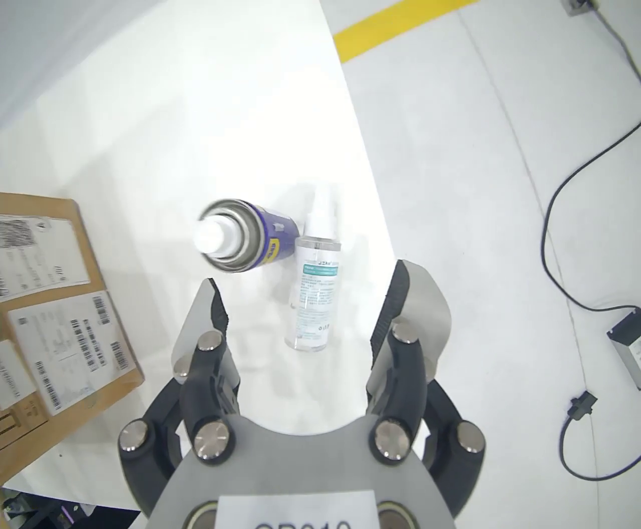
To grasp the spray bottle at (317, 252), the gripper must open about 0.035 metres.
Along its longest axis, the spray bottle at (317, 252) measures 0.147 metres.
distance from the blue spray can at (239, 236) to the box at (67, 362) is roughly 0.245 metres
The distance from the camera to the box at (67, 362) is 0.222 metres.
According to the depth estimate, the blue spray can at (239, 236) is 0.130 metres from the camera.
